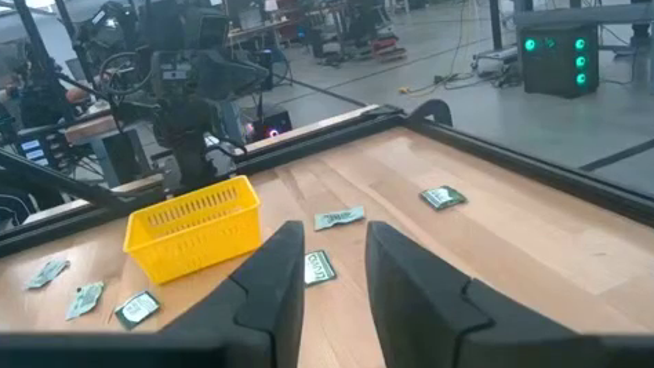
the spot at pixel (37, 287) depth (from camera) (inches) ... 21.7
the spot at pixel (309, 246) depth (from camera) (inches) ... 19.6
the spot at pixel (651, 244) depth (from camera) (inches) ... 14.9
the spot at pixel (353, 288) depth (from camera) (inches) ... 16.1
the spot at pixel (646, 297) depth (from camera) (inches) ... 12.9
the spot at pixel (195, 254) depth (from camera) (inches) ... 19.0
